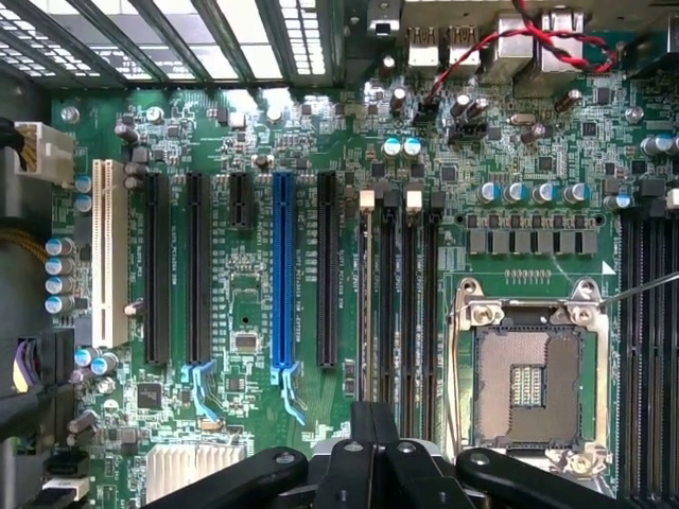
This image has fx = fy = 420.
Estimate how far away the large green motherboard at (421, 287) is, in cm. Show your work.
Actual size ≈ 26.3 cm
Endpoints: (76, 300), (617, 281)
Size in pixels = √((617 − 76)² + (300 − 281)²) = 541 px
Depth = focal length × actual size ÷ size in pixels = 420 × 26.3 ÷ 541 = 20.4 cm
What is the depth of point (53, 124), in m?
0.202
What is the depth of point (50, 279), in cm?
19.4
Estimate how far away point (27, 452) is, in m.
0.178
